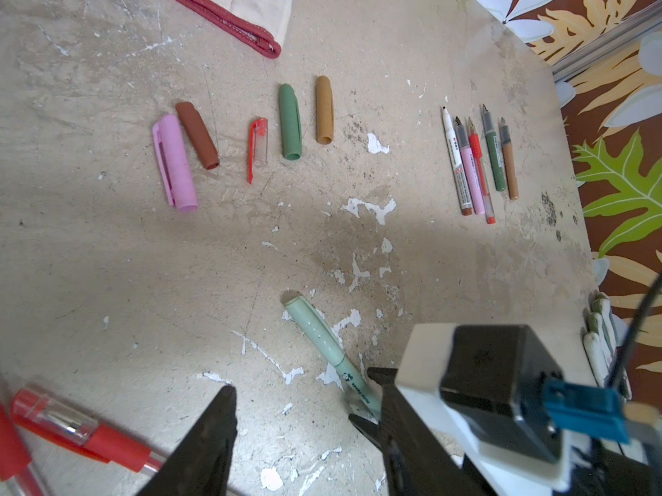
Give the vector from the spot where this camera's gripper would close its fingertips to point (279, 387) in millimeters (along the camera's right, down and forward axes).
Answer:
(-28, 40, 93)

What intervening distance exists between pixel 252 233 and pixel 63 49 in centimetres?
14.8

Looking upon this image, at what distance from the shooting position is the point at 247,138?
205mm

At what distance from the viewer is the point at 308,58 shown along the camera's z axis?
0.253 m

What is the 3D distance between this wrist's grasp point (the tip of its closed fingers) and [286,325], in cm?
10.7

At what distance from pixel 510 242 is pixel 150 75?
44.1 cm

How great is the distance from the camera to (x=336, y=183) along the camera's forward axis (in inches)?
9.71

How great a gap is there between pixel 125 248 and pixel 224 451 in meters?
0.125

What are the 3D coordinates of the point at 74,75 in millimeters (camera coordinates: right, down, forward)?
(-150, -95, 149)

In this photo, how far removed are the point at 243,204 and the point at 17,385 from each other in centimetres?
14.4

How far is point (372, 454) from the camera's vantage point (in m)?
0.222

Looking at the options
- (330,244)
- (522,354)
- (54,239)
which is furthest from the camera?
(330,244)

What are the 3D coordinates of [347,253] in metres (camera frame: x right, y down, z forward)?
(0.013, 0.004, 0.241)

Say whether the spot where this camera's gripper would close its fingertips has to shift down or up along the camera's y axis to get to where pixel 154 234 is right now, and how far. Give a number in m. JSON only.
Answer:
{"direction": "up", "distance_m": 0.057}

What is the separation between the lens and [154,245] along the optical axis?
0.159 meters

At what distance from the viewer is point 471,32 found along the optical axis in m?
0.457

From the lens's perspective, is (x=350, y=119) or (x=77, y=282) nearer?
(x=77, y=282)

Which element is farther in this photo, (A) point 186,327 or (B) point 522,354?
(A) point 186,327

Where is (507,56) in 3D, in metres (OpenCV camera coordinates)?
(0.315, -0.324, 0.524)

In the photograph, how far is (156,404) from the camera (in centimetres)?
14.8

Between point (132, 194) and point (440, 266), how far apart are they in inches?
11.13

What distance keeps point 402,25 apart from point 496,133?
206 millimetres

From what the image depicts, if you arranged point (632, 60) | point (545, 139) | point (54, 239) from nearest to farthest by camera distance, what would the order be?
point (54, 239) < point (545, 139) < point (632, 60)

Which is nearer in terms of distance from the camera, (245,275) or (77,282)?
(77,282)

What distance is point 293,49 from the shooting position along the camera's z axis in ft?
0.804

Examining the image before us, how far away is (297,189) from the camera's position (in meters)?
0.222

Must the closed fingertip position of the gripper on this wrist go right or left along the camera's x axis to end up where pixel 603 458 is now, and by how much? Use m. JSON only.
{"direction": "right", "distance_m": 0.137}
